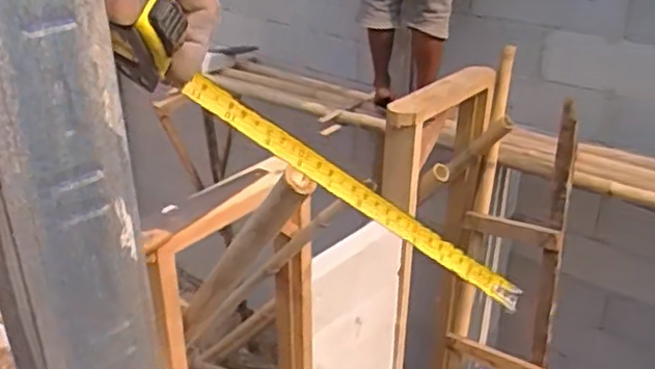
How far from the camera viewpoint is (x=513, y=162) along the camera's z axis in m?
2.240

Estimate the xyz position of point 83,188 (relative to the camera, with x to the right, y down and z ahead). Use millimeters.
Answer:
(-62, 1, 173)

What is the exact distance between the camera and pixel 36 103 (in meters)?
0.157

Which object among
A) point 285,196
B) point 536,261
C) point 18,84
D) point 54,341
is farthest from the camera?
point 536,261

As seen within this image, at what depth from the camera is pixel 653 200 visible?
205.3 centimetres

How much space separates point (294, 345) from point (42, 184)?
1.817 meters

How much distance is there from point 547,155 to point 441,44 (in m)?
0.509

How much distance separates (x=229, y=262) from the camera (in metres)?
1.202

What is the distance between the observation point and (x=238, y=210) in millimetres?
1688

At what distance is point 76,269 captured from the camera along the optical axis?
17.8cm

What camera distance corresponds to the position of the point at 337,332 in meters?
2.061

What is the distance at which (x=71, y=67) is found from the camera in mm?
160

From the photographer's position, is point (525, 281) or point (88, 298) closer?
point (88, 298)

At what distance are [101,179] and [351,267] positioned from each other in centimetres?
169.8

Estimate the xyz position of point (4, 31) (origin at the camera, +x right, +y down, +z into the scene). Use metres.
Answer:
(-0.070, -0.033, 0.146)

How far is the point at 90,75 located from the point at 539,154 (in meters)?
2.141

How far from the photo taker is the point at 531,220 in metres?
2.272

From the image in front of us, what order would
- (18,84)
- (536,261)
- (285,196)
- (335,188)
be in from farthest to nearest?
1. (536,261)
2. (285,196)
3. (335,188)
4. (18,84)

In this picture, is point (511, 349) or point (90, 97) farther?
point (511, 349)

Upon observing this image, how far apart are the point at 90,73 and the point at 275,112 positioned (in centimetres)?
273.2

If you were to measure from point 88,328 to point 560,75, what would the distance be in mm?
2323

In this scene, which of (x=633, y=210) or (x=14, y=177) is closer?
(x=14, y=177)

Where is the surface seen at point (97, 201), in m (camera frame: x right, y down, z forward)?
(-0.060, 0.004, 0.177)
